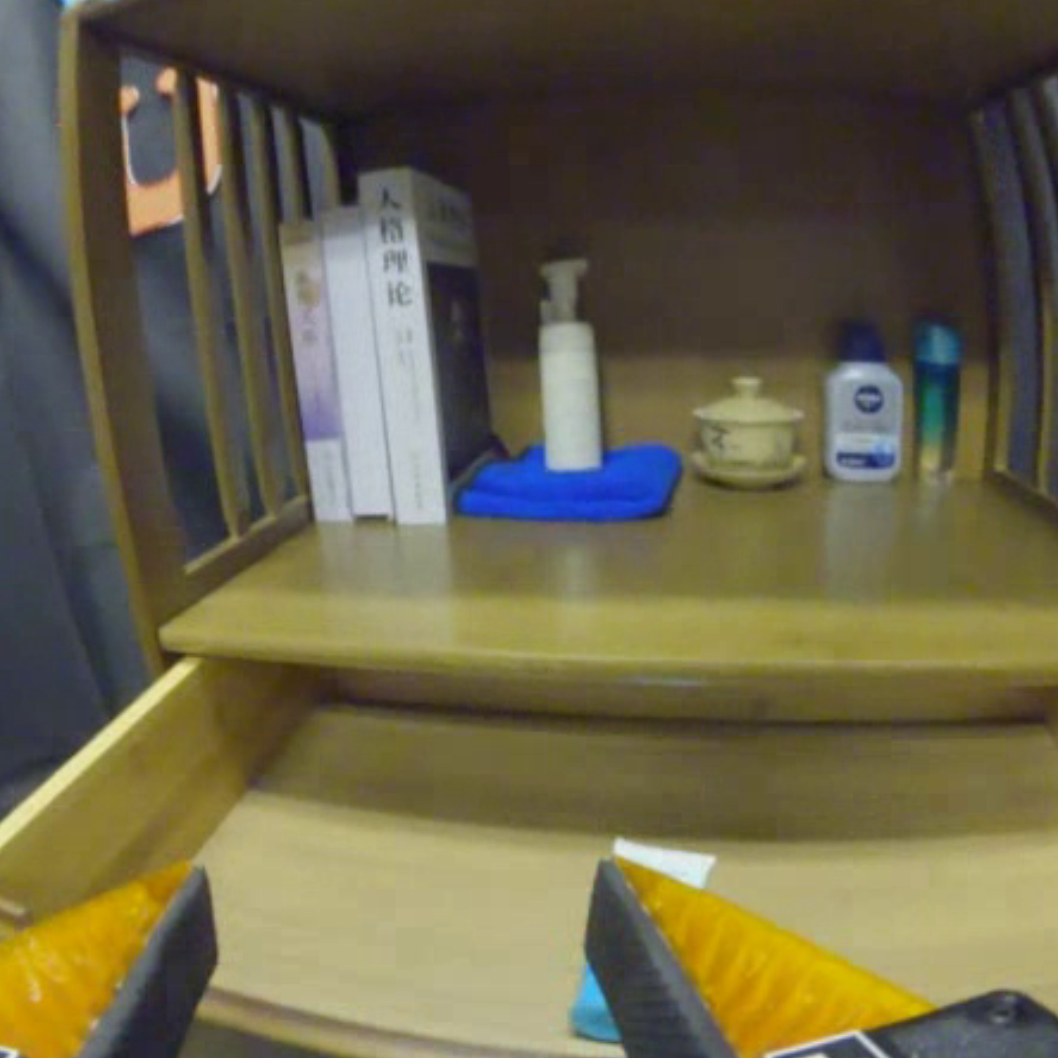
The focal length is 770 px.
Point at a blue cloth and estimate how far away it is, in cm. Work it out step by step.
Location: (518, 489)
Edge pixels: (465, 486), (674, 481)
Size in the image = √((674 - 465)² + (486 - 481)²) = 209 px
Actual size ≈ 14.2 cm
Distance from the camera = focal length × actual size / size in the image = 770 × 14.2 / 209 = 52.3 cm
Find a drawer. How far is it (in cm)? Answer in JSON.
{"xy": [315, 775], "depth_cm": 42.1}
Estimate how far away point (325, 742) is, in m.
0.45
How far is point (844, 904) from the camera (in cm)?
26.9
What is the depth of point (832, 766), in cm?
37.0
